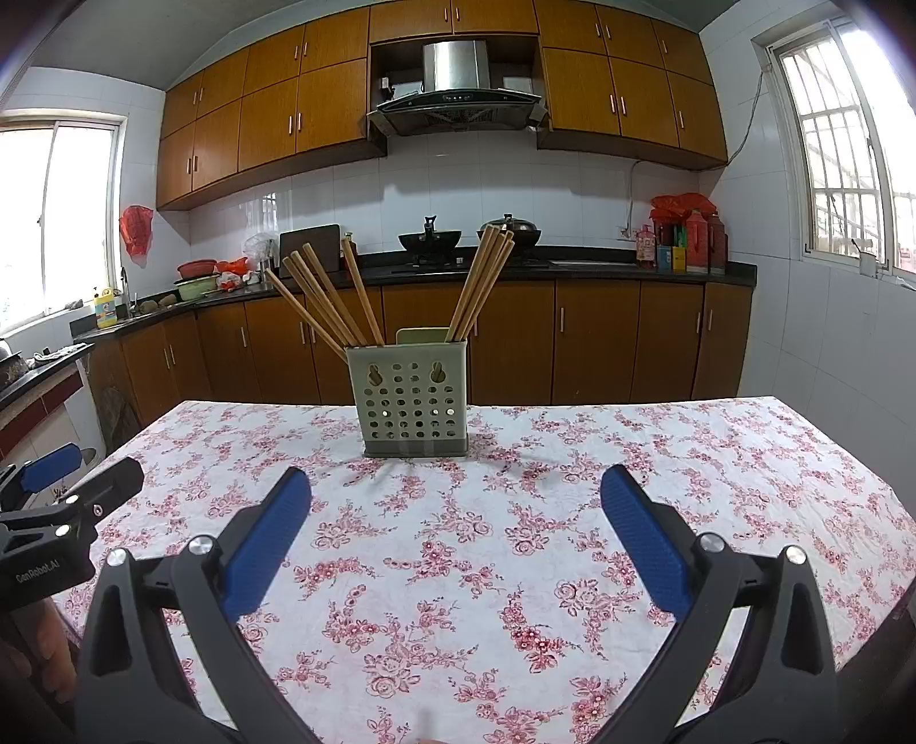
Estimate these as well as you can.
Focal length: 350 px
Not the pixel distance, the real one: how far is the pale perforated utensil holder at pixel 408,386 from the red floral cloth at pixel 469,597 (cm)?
approx. 23.2 cm
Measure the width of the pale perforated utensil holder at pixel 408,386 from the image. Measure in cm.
approx. 12.8 cm
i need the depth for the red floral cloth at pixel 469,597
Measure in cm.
approx. 23.0 cm
